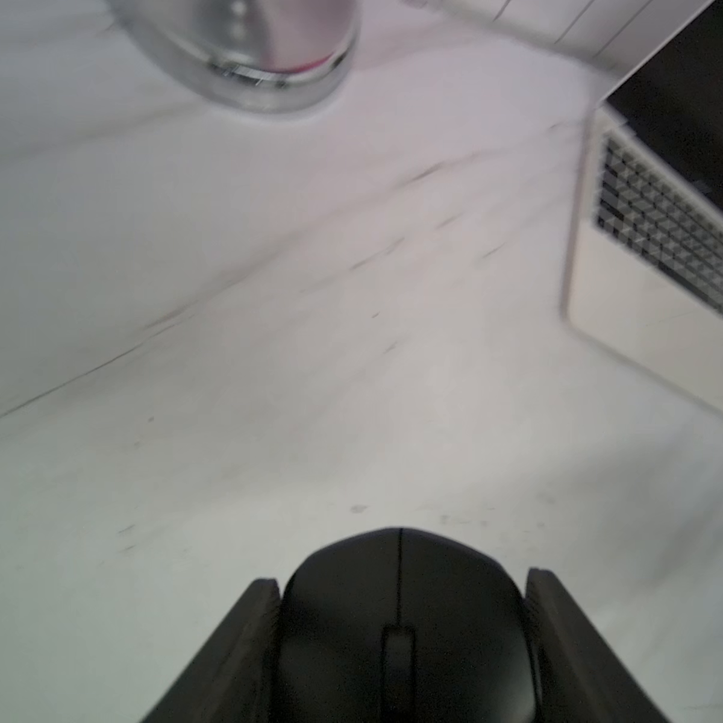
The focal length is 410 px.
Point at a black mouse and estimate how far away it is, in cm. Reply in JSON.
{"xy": [403, 638], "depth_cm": 7.0}
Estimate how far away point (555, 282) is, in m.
0.31
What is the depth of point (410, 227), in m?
0.26
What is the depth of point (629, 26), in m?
0.38
